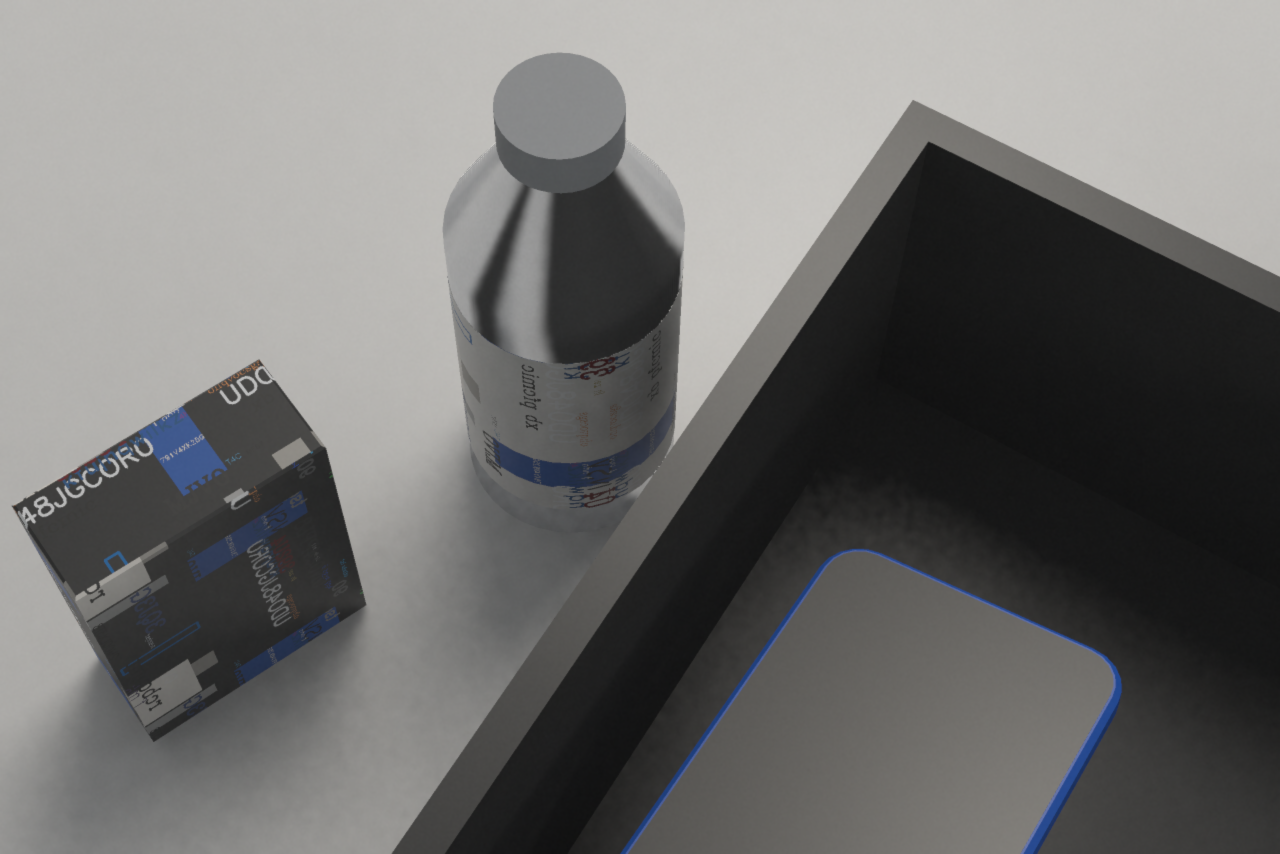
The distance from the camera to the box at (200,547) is 50 centimetres.
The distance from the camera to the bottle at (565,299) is 49 centimetres.
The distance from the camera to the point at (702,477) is 47 centimetres.
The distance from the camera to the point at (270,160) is 66 centimetres.
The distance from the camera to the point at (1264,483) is 55 centimetres.
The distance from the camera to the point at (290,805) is 56 centimetres.
